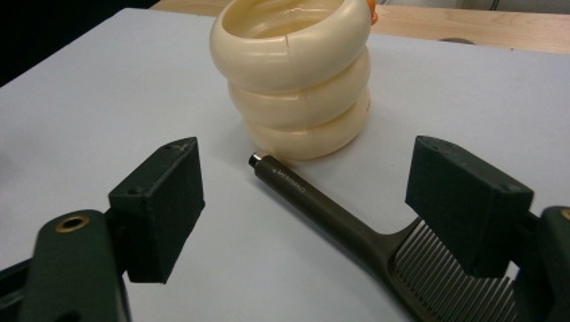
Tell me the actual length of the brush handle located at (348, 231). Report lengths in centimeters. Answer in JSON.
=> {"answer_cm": 10.2}
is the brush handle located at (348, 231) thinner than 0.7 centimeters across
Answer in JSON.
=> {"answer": false}
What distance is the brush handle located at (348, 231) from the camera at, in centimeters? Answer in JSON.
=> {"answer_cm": 17.1}
